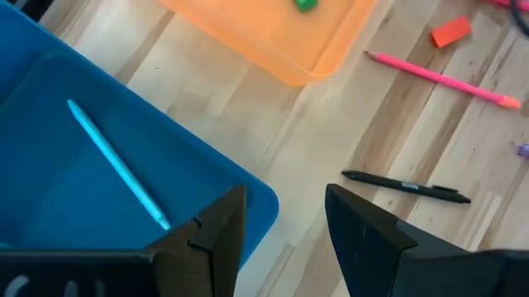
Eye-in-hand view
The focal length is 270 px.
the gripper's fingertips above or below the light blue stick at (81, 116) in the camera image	below
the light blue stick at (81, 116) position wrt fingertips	left: 7 inches; up: 0 inches; forward: 5 inches
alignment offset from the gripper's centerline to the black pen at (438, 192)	right: 7 inches; down: 3 inches
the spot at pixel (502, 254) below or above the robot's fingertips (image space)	below
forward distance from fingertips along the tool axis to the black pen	6 inches
